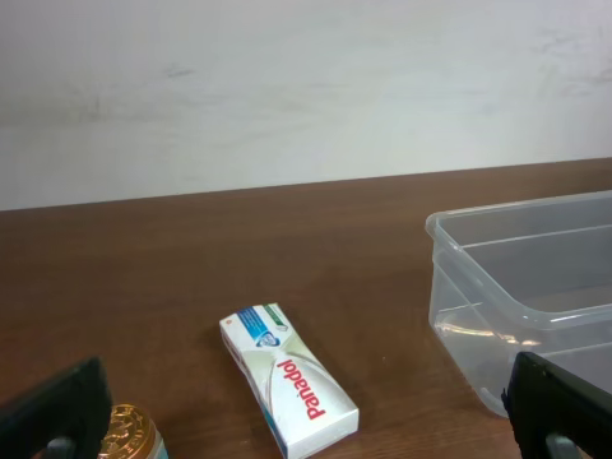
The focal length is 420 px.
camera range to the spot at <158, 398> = 11.8 in
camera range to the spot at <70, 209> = 22.5 in
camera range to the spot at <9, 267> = 17.7 in
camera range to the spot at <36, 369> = 12.9 in
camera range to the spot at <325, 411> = 10.0 in
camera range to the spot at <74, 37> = 19.4 in
